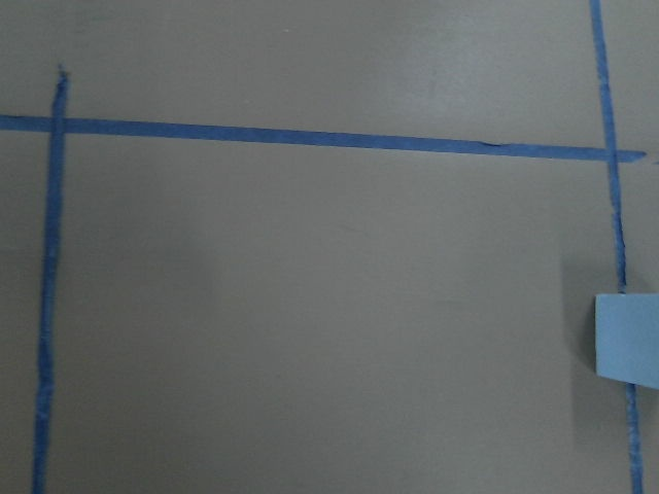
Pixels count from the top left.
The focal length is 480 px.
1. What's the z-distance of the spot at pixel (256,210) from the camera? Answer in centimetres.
The spot at pixel (256,210) appears at a camera distance of 32.6 centimetres.
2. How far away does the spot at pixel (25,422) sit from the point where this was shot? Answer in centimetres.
The spot at pixel (25,422) lies at roughly 28.7 centimetres from the camera.
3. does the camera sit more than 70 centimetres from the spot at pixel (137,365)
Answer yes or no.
No
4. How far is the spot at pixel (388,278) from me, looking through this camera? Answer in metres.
In camera coordinates, the spot at pixel (388,278) has a depth of 0.336 metres.
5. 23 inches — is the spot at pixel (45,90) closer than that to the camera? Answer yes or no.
Yes
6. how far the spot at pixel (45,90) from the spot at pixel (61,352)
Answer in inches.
The spot at pixel (61,352) lies at a distance from the spot at pixel (45,90) of about 6.7 inches.
